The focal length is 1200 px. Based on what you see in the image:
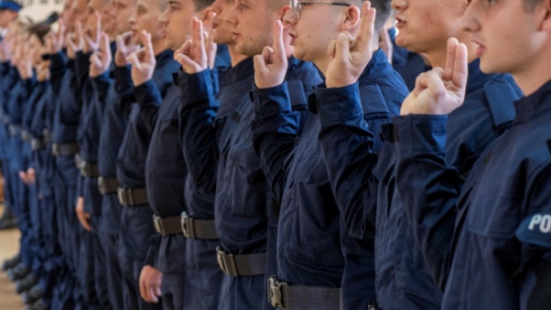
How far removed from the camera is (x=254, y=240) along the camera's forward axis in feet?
10.2

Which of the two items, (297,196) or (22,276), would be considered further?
(22,276)

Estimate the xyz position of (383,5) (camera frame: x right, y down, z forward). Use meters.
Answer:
(0.26, -0.36, 2.93)

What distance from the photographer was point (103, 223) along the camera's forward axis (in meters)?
4.90

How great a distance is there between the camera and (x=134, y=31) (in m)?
5.09

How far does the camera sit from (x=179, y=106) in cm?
365

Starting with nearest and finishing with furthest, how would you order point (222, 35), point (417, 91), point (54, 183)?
point (417, 91) → point (222, 35) → point (54, 183)

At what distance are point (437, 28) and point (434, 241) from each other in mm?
566

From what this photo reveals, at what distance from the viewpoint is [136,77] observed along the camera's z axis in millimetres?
4210

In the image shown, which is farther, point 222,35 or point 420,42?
point 222,35

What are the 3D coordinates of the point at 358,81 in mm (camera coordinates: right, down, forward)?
(186, -165, 2703)

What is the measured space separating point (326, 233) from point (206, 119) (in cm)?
103

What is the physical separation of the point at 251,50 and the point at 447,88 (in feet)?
4.47

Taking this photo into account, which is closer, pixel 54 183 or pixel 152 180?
pixel 152 180

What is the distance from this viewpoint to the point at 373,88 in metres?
2.68

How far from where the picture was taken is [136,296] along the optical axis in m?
4.56

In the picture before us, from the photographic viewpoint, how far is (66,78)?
19.7 feet

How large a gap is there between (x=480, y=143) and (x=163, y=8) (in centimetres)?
290

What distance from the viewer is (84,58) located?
561cm

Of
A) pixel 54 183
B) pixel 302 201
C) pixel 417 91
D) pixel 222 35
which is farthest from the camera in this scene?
pixel 54 183

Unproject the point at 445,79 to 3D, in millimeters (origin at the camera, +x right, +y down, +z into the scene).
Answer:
(298, -133, 2116)

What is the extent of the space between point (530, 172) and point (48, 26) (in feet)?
21.7

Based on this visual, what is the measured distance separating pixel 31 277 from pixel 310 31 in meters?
4.84
